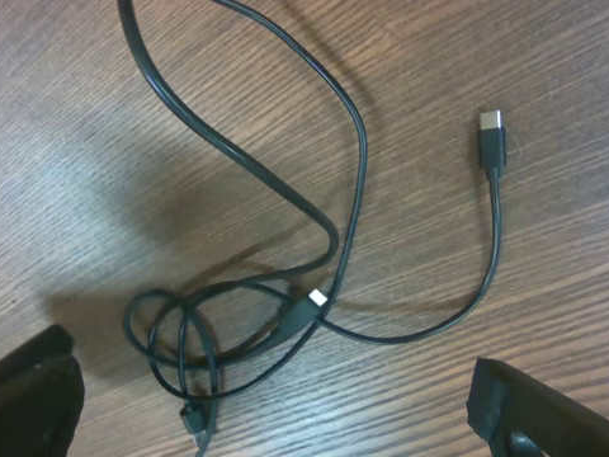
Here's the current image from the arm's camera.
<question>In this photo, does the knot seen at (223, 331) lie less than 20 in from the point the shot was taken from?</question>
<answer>yes</answer>
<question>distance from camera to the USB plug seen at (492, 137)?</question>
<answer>Close to 6.8 in.</answer>
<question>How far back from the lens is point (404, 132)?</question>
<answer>It's 7.2 in away.</answer>
